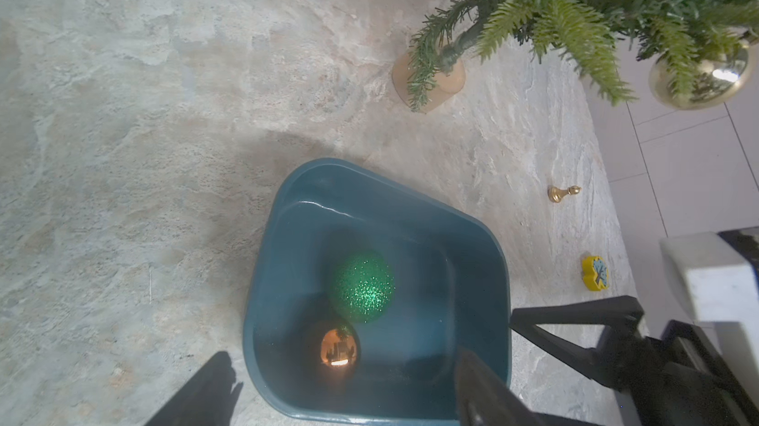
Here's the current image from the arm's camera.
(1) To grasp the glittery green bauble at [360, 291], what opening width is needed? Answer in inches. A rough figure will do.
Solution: I'd put it at 2 in.
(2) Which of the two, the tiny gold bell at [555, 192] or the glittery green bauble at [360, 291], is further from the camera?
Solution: The tiny gold bell is deeper.
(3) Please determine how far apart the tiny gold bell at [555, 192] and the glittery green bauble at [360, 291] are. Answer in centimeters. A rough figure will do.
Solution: Around 42 cm.
